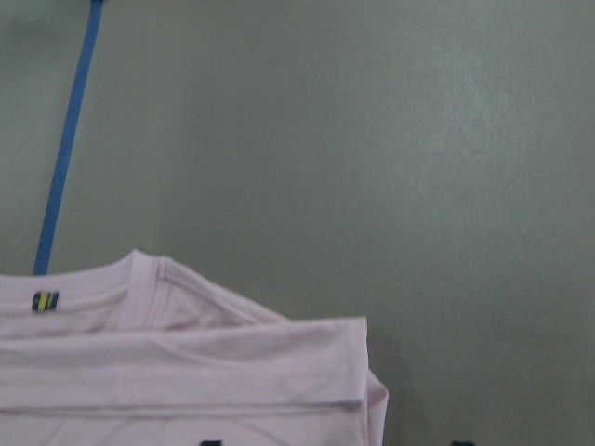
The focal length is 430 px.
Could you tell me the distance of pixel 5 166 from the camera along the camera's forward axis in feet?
0.998

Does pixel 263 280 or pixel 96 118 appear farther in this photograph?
pixel 96 118

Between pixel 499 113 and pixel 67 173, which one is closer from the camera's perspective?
pixel 499 113

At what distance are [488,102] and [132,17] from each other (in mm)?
261

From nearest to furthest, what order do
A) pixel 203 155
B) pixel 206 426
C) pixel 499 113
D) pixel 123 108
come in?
1. pixel 206 426
2. pixel 499 113
3. pixel 203 155
4. pixel 123 108

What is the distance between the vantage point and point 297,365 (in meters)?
0.232

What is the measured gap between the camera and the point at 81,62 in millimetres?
319

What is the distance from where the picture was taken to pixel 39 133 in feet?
1.009

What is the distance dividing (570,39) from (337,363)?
23.9 centimetres

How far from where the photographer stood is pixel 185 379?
240 millimetres

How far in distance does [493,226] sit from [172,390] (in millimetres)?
200

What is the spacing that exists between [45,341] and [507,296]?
10.57 inches

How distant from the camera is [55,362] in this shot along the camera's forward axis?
0.840 feet

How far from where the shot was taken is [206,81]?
0.970 feet

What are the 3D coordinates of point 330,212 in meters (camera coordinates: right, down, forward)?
(0.019, -0.006, 0.256)

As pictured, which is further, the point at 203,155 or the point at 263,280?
the point at 203,155

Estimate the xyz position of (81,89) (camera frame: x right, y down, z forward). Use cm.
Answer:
(-15.8, -9.6, 31.2)

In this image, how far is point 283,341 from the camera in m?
0.236

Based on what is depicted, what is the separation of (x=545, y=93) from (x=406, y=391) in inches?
7.48

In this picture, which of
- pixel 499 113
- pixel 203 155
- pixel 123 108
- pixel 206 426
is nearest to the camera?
pixel 206 426

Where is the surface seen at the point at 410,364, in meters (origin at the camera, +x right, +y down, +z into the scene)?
(0.059, 0.075, 0.226)

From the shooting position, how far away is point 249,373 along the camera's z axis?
0.772ft

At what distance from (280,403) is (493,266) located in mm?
136
